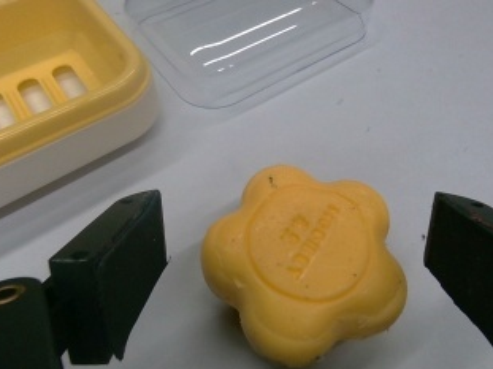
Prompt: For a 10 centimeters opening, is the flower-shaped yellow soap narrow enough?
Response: yep

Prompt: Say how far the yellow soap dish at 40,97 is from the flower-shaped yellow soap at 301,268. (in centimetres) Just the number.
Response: 15.5

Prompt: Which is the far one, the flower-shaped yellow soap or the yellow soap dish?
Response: yellow soap dish

